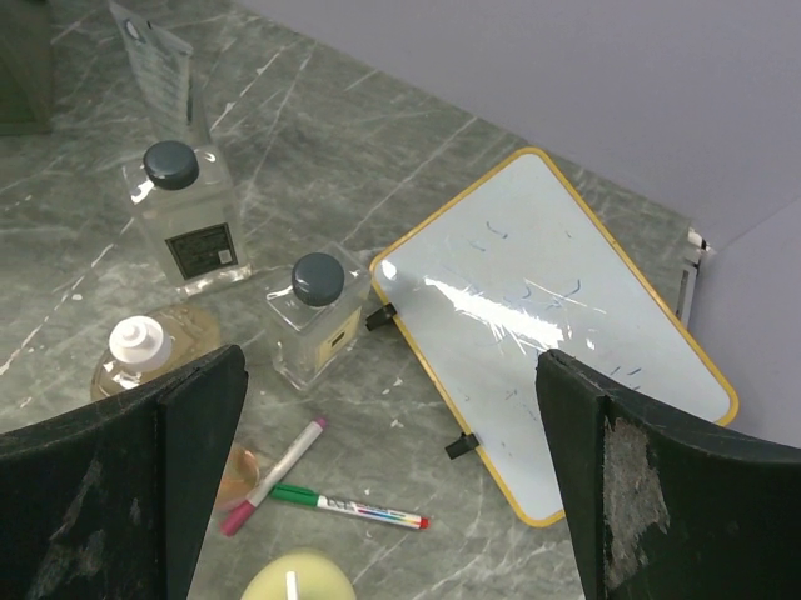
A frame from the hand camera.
Input: Quick sanity check: is the wooden-framed whiteboard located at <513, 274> closer than 24 cm to the end effector tips? Yes or no?
Output: no
Input: From the tips of the fingers, how far is it to the bottle located at <182, 199>?
Output: 27.8 cm
